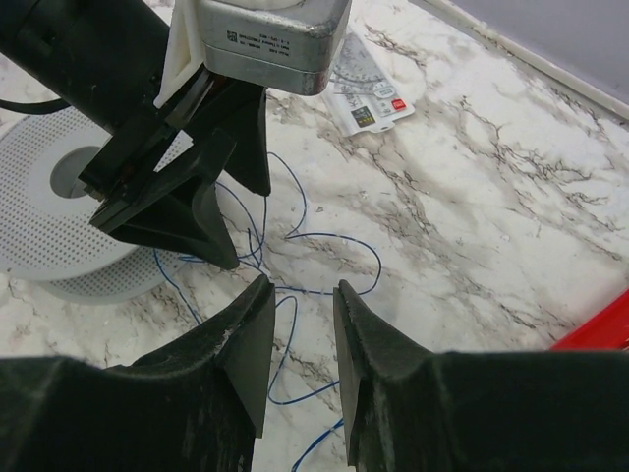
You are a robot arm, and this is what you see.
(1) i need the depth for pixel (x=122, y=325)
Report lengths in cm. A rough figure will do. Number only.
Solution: 33
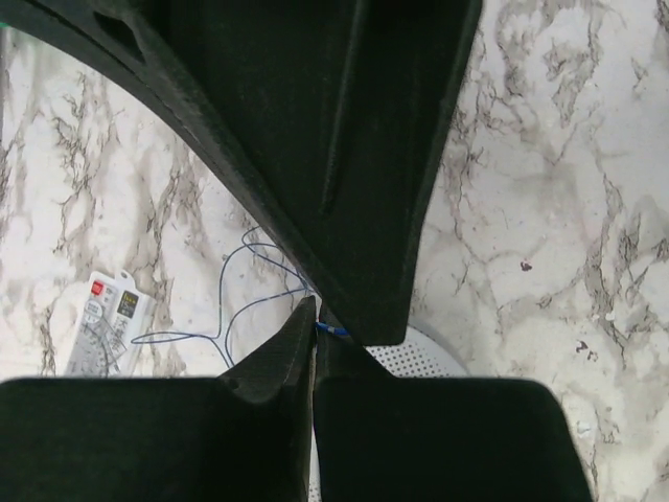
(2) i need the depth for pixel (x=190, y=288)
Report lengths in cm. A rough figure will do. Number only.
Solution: 41
